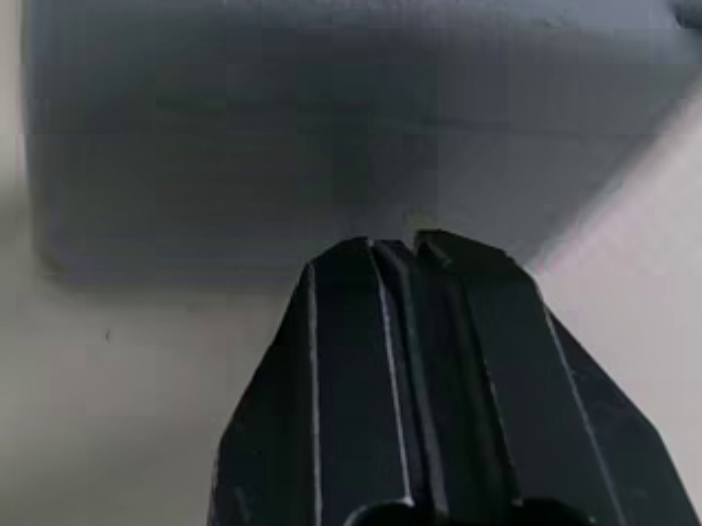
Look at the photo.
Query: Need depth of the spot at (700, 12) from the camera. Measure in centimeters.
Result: The camera sees the spot at (700, 12) at a depth of 9 centimeters.
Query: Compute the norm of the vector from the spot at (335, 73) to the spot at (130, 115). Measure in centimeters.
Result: distance from the spot at (335, 73) to the spot at (130, 115) is roughly 2 centimeters
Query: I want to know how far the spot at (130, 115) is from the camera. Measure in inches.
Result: From where the picture was taken, the spot at (130, 115) is about 3 inches away.
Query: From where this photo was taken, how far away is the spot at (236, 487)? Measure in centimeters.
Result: Along the camera's viewing axis, the spot at (236, 487) is 6 centimeters out.
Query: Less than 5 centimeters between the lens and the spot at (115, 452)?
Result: no
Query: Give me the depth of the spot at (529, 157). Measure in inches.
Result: Measured from the camera, the spot at (529, 157) is 4 inches away.
